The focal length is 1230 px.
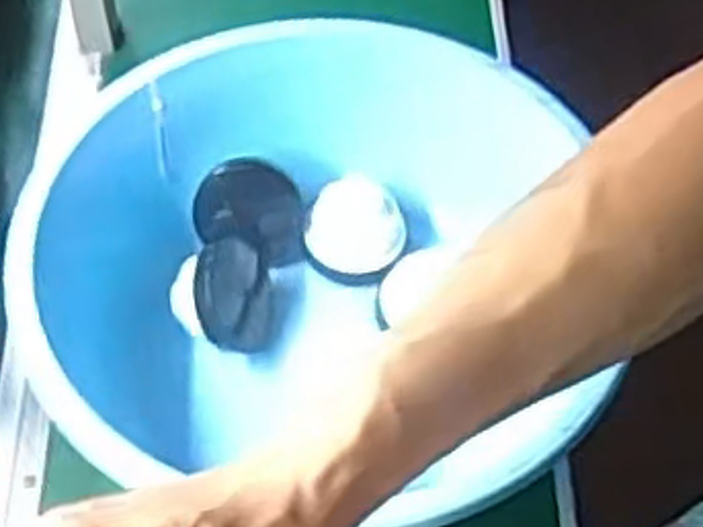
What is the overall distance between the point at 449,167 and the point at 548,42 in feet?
4.905

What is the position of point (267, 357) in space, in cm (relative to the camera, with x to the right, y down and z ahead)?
(-5.7, 6.4, 83.4)

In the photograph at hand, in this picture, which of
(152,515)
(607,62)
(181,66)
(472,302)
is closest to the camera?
(152,515)

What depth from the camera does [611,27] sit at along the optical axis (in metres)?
2.348

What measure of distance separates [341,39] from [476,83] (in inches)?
4.49

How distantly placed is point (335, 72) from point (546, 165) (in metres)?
0.194

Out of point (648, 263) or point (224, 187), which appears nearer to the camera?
point (648, 263)

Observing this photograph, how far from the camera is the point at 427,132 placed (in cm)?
91.0

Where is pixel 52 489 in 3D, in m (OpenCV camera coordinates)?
(-0.194, 0.146, 0.788)

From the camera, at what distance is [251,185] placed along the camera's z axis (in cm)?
87.7

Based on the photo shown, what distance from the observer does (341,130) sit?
88.3 centimetres

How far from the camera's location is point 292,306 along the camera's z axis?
0.867 m

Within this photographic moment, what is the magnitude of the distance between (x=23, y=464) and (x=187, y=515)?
451mm

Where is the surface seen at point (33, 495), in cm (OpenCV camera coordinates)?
(-20.5, 15.0, 78.3)

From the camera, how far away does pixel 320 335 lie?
845 millimetres

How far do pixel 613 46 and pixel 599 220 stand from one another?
2.002 meters

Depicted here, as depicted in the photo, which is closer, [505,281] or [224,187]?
[505,281]

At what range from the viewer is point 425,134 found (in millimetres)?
909

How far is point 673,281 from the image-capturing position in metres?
0.431

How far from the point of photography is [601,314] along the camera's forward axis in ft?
1.393

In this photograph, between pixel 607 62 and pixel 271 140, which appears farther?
pixel 607 62

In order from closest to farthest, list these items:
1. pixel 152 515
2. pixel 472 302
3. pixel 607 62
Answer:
pixel 152 515, pixel 472 302, pixel 607 62

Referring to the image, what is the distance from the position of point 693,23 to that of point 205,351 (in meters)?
1.784
